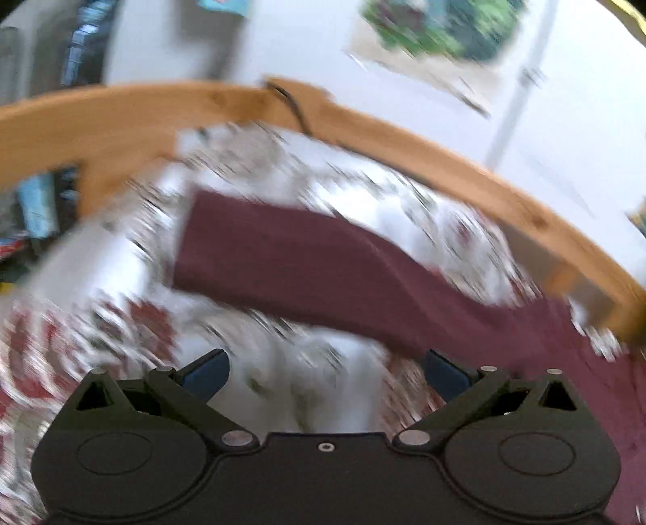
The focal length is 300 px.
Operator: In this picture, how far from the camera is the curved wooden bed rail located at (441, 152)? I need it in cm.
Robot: 40.8 cm.
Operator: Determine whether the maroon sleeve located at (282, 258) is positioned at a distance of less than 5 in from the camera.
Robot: No.
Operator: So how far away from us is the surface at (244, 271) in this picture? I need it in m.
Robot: 0.210 m.
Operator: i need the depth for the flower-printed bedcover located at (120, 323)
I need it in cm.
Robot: 14.7 cm.
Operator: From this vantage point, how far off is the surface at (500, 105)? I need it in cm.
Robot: 38.6 cm.
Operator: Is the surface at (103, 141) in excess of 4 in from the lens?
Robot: Yes.
